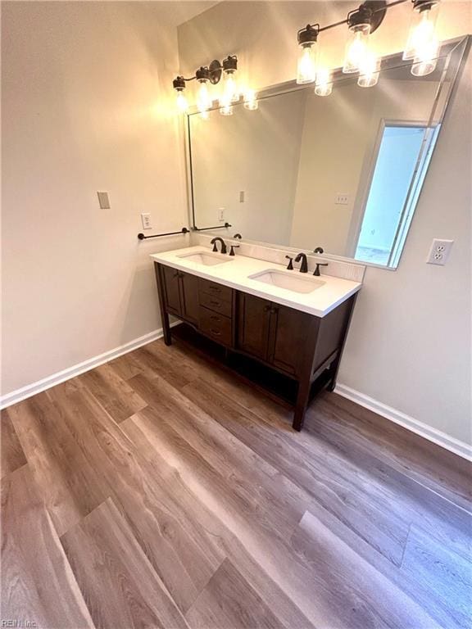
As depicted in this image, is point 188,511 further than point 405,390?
No

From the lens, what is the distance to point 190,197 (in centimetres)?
229

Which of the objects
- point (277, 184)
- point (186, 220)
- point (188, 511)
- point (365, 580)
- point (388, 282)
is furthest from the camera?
point (186, 220)

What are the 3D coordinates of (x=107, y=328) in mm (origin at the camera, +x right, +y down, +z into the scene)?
(-1047, 117, 2109)

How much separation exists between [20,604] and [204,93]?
2769mm

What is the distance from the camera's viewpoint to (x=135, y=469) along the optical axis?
53.0 inches

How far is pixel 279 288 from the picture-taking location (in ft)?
4.78

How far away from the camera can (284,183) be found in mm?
1783

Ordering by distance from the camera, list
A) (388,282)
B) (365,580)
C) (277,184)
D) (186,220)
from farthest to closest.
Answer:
(186,220) → (277,184) → (388,282) → (365,580)

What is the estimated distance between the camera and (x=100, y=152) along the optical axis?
1680 mm

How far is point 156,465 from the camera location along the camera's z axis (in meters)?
1.36

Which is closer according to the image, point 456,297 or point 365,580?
point 365,580

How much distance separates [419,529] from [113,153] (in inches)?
105

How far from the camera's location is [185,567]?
1.00m

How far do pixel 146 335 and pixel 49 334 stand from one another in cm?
76

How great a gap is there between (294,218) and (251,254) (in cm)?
42

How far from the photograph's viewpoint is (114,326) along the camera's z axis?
2.15 metres

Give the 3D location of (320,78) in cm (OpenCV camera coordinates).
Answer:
(44, -122, 133)

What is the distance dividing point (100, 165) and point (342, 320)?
1856mm

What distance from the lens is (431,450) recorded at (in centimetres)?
146

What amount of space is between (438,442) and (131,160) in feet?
8.78

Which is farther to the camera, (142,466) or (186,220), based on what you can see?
(186,220)

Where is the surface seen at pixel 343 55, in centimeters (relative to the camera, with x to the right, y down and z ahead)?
(52, -126, 126)
